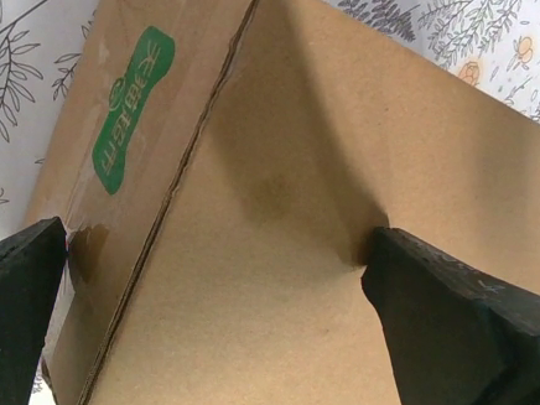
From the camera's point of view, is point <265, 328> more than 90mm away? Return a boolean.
true
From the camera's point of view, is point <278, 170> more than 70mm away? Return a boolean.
true
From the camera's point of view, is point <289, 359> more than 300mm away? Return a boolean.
false
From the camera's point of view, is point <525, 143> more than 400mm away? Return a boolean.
false
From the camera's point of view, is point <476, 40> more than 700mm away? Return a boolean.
false
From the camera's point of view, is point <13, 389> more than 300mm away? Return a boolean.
false
